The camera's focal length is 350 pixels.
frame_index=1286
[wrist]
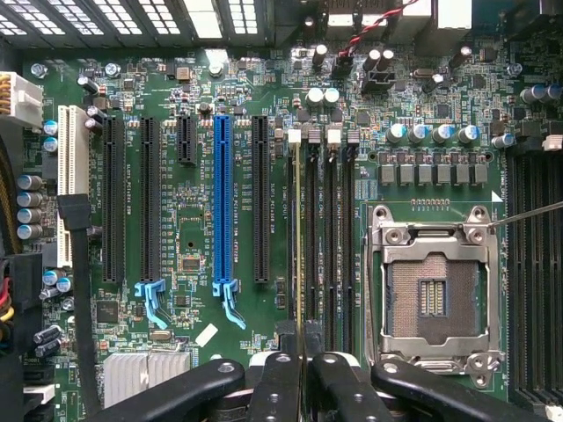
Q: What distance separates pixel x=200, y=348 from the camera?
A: Pixel x=200, y=348 sits about 195mm away.
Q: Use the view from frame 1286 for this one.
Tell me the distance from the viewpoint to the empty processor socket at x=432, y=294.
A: 194mm, roughly.
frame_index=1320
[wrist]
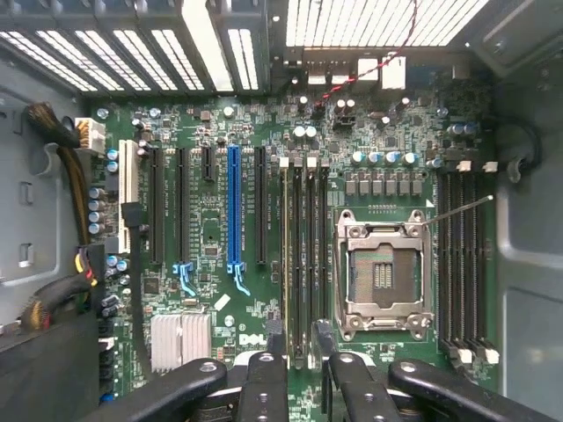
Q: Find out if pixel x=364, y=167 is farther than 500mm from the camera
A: No
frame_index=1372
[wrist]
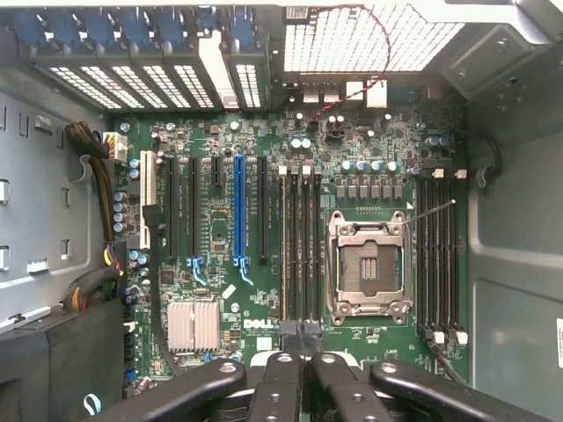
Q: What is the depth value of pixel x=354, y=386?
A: About 90mm from the camera.
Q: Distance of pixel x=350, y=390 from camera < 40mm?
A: No
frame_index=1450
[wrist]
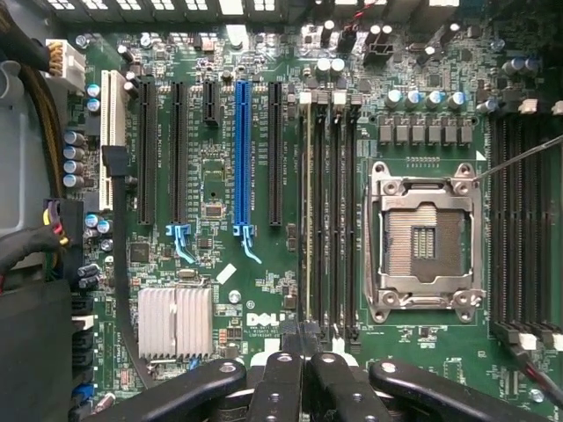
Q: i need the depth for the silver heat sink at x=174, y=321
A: Maybe 215mm.
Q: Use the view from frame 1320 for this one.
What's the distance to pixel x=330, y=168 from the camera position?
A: Roughly 276mm.
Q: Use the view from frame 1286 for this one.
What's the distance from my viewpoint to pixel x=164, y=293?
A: It's roughly 195mm from the lens.
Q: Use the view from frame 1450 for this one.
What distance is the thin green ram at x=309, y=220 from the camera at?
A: Its depth is about 220mm.
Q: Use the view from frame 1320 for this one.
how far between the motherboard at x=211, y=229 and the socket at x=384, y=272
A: They're about 141mm apart.
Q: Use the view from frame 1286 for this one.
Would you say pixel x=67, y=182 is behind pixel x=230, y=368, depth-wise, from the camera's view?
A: Yes
